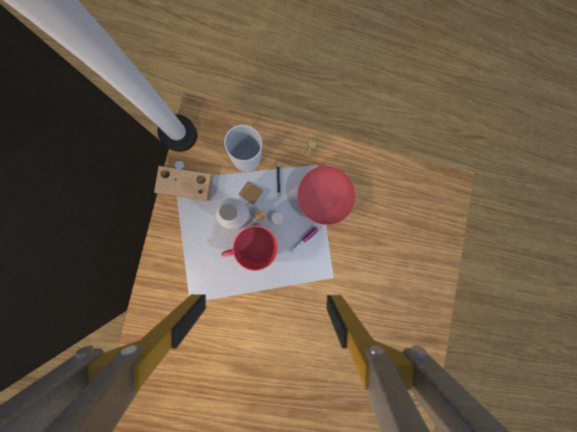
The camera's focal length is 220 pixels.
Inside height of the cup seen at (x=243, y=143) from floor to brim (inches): 4.1
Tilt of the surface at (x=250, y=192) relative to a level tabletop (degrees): 20
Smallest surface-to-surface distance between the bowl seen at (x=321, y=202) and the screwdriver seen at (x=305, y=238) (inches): 0.8
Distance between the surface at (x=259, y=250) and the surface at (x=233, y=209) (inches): 8.4
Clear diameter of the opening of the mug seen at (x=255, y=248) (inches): 3.7
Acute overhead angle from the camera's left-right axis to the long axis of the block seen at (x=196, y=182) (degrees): 8
